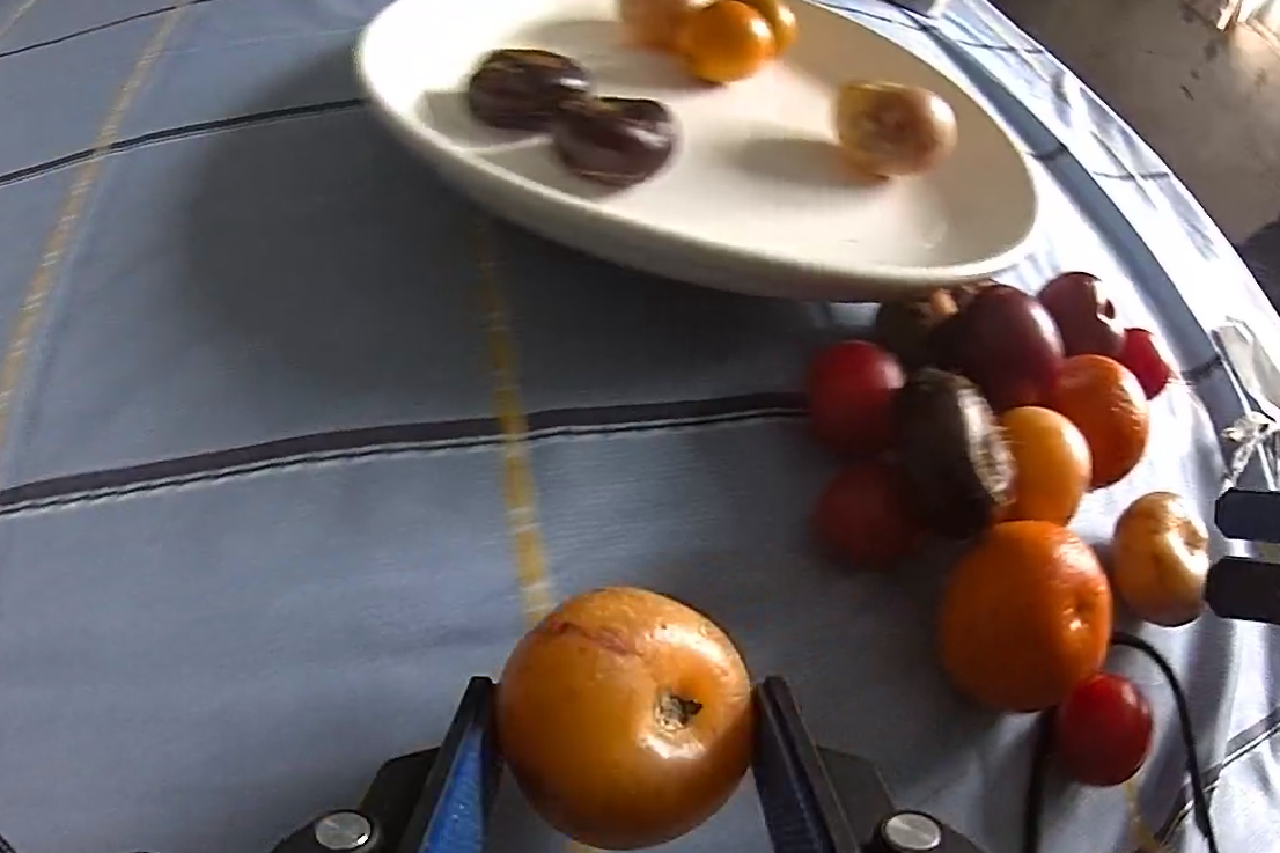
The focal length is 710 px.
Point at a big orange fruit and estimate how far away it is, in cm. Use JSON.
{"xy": [625, 697], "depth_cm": 10.3}
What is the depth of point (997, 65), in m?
0.41
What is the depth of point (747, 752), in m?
0.11
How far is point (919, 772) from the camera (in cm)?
15.6
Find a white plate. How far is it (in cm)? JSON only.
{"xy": [753, 205], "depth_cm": 21.6}
